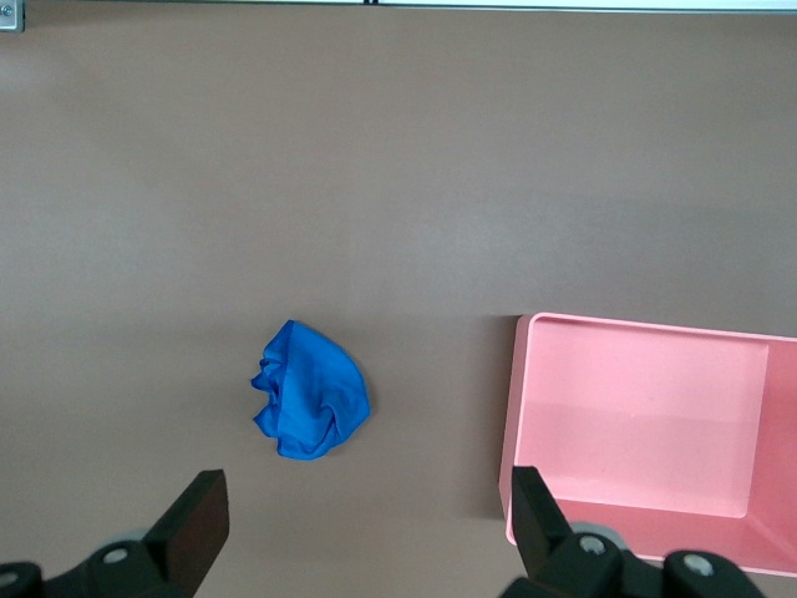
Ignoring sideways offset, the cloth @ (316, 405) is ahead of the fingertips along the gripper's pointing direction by 15 inches.
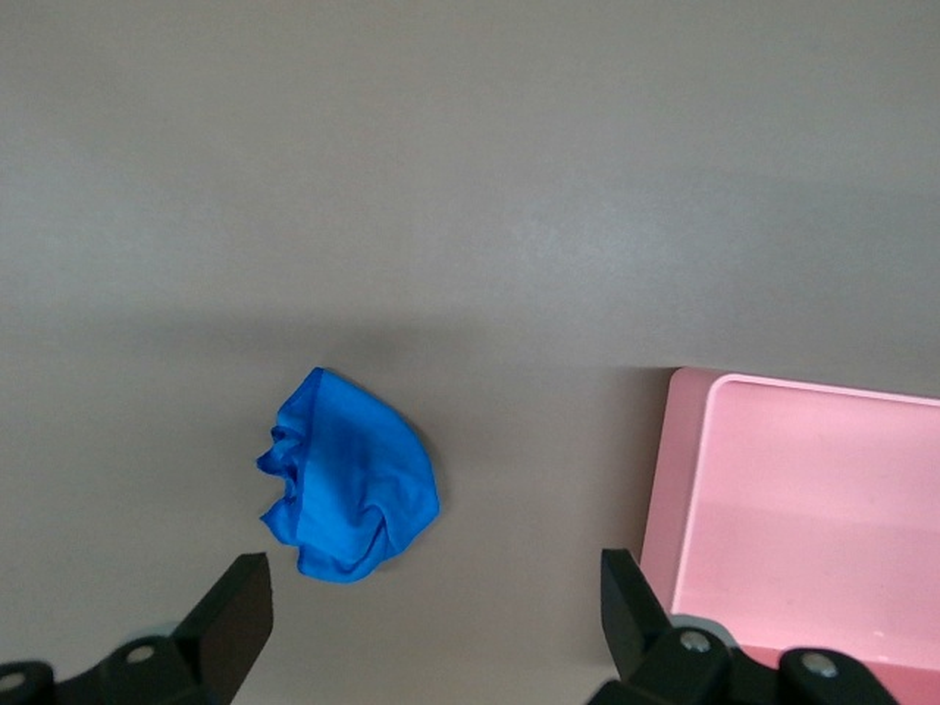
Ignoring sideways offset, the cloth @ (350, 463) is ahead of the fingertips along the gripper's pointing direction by 10 inches.
